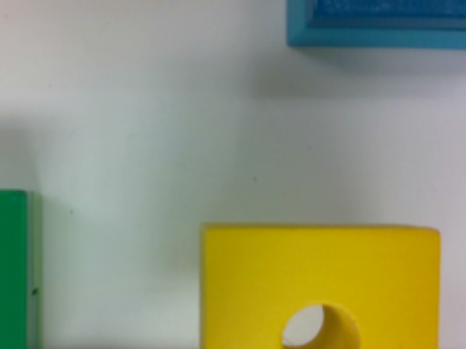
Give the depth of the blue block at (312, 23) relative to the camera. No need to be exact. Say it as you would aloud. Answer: sixteen centimetres
